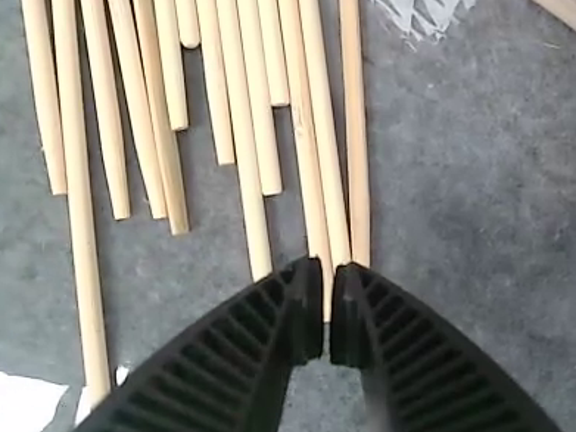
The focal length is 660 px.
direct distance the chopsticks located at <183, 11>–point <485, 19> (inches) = 3.4
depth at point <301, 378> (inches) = 7.3
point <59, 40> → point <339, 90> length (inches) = 3.0
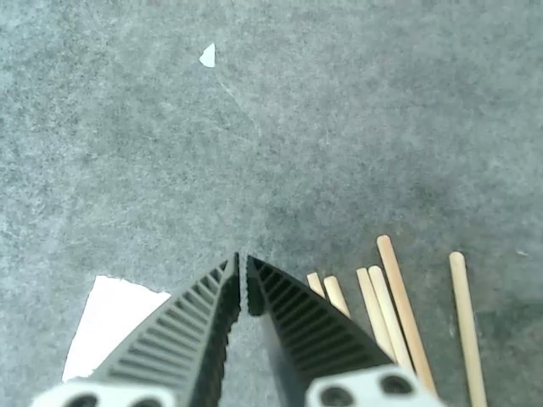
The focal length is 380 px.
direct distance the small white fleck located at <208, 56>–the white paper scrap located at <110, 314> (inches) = 4.9
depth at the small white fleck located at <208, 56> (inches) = 6.9
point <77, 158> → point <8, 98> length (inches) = 1.7
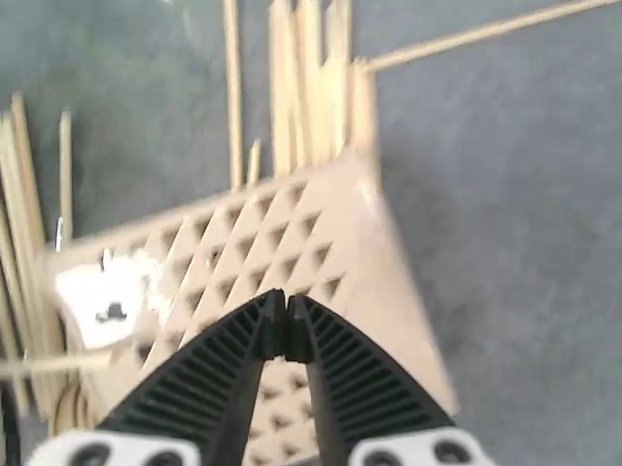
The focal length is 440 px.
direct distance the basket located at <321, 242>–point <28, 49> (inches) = 8.7
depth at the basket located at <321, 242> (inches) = 8.5
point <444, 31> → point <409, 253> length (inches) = 5.7
